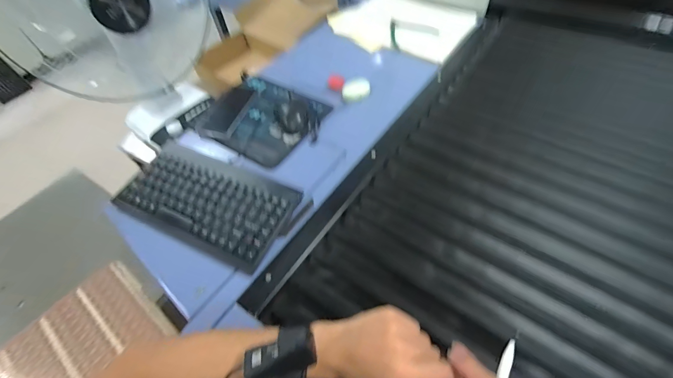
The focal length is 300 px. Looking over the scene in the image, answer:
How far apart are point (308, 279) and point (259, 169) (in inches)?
8.48

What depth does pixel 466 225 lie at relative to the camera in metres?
0.479

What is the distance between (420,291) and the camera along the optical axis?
433 millimetres

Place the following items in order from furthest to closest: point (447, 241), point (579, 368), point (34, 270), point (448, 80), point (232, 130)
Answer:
point (34, 270) > point (448, 80) > point (232, 130) > point (447, 241) > point (579, 368)

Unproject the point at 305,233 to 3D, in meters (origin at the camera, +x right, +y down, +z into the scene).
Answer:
(-0.047, 0.068, 0.465)

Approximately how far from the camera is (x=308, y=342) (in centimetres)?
28.8

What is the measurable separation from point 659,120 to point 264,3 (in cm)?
134.6

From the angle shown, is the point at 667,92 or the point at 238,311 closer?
the point at 238,311

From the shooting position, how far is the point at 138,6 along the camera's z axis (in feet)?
2.371

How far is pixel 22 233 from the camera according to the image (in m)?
0.810

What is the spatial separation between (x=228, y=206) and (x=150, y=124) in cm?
73.4

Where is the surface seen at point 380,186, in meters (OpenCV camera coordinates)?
(0.077, -0.005, 0.524)

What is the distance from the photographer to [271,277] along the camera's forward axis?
425mm

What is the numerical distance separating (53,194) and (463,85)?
3.774 ft

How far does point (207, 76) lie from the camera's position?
1235 millimetres

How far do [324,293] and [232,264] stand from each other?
13.8 centimetres

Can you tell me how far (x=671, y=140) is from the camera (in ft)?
1.864

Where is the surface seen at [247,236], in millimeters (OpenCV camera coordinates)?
(-130, 69, 440)

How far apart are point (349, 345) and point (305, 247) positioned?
0.169 metres

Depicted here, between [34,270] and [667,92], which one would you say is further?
[34,270]

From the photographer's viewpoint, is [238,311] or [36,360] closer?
[238,311]

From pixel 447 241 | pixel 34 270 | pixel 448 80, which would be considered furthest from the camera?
pixel 34 270

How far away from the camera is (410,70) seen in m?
0.695
